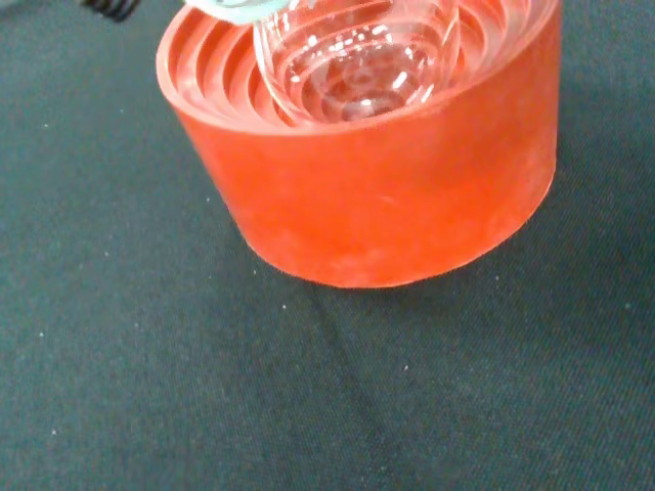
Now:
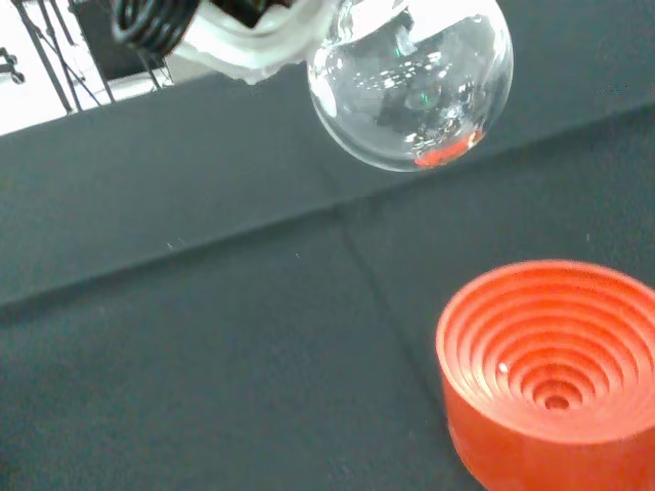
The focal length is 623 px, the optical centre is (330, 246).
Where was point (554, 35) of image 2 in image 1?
out of view
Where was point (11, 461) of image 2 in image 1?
out of view
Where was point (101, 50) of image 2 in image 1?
out of view
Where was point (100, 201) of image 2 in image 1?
out of view
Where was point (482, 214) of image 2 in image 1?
out of view
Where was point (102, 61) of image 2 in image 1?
out of view
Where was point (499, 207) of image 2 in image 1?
out of view
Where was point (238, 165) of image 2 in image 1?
out of view
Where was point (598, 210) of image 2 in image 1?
out of view
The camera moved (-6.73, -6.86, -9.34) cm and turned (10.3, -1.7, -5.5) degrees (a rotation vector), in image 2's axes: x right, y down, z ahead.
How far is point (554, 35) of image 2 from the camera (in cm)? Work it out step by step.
Match in image 1: out of view, so can't triangulate
Estimated depth ~ 59.4 cm
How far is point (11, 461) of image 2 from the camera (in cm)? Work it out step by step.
Match in image 1: out of view, so can't triangulate
Estimated depth ~ 31.8 cm
